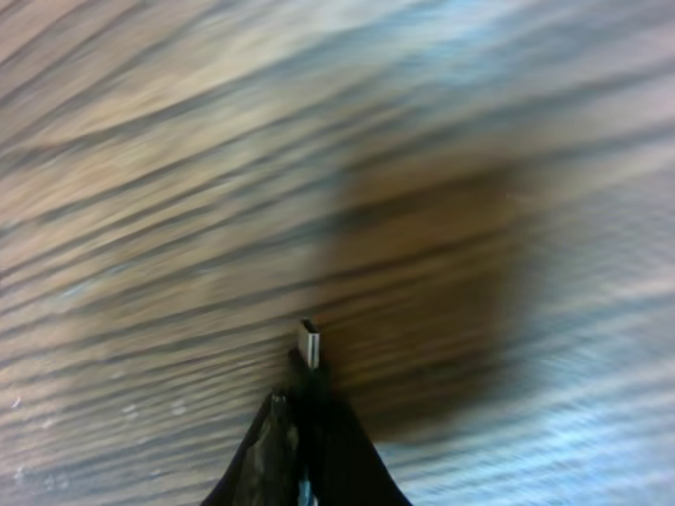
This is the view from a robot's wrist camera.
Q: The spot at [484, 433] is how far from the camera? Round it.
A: 9 cm
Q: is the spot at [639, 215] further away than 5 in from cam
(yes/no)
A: no
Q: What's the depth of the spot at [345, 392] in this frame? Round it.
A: 10 cm
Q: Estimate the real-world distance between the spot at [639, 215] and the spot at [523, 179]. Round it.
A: 2 cm
